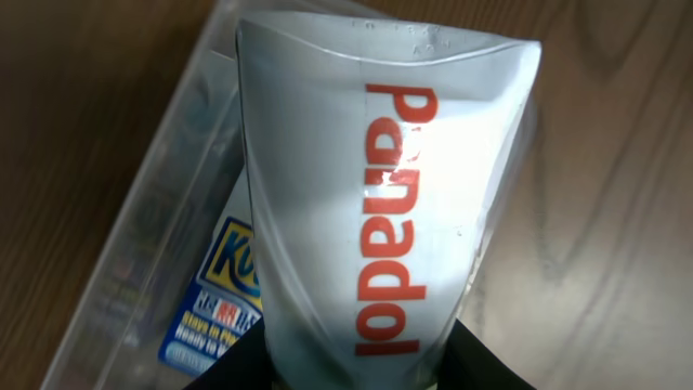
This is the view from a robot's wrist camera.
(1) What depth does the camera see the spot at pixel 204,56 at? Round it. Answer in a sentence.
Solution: From where the picture was taken, the spot at pixel 204,56 is about 24 centimeters away.
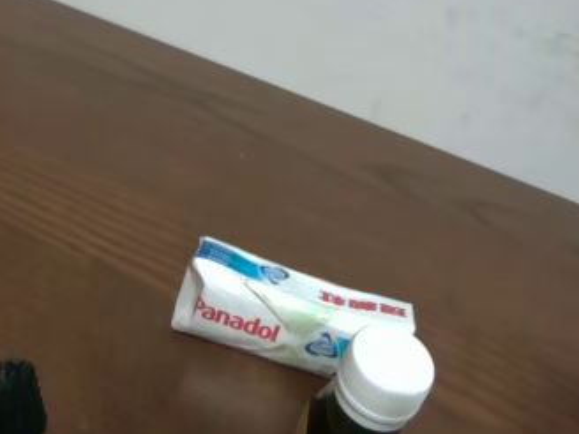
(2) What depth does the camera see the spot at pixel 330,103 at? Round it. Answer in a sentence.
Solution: From where the picture was taken, the spot at pixel 330,103 is about 63 centimeters away.
